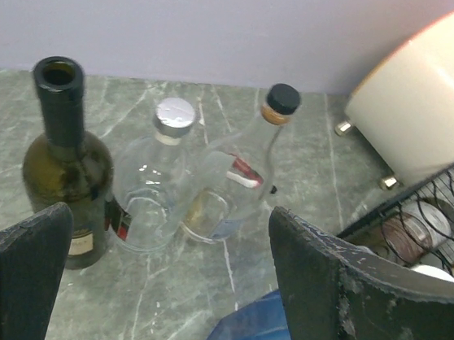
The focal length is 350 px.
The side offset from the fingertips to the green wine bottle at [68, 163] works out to 0.08 m to the left.
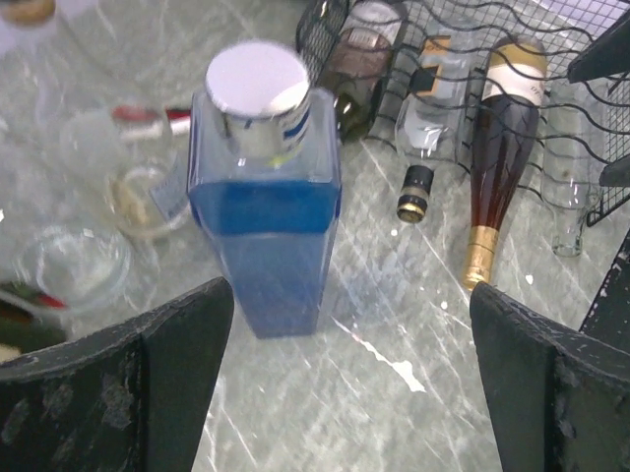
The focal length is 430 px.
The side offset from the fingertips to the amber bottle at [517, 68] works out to 0.17 m to the right.
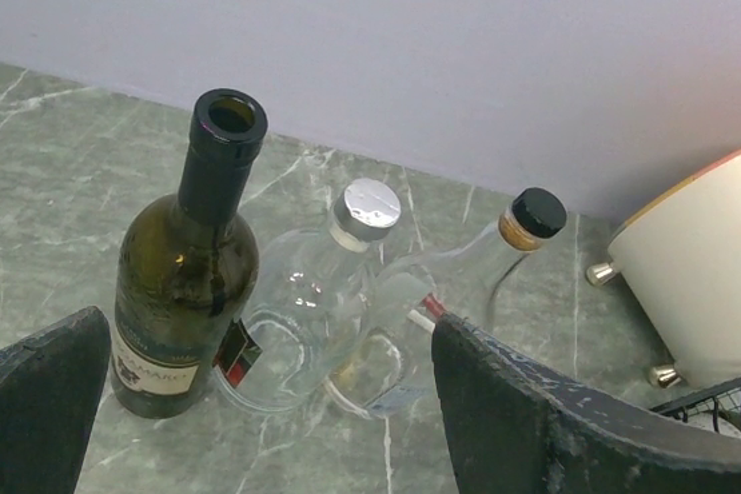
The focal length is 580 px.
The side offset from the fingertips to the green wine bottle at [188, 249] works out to 0.05 m to the left.
